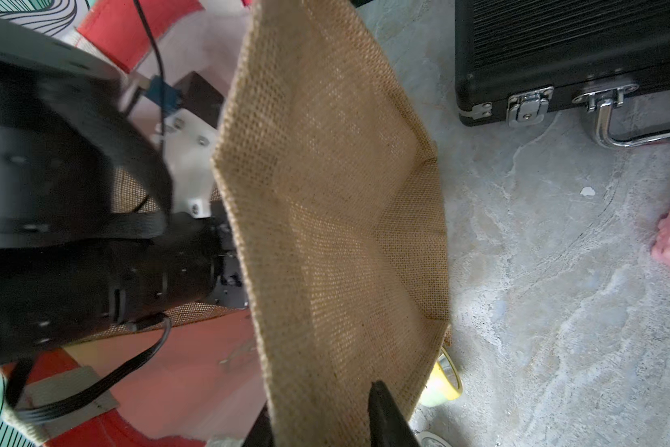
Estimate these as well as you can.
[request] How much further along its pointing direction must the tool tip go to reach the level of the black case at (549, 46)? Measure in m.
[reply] around 0.174 meters
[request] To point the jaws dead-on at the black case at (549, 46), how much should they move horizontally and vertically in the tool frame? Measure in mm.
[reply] 161 millimeters to the right; 117 millimeters up
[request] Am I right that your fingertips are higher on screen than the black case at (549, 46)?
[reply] no
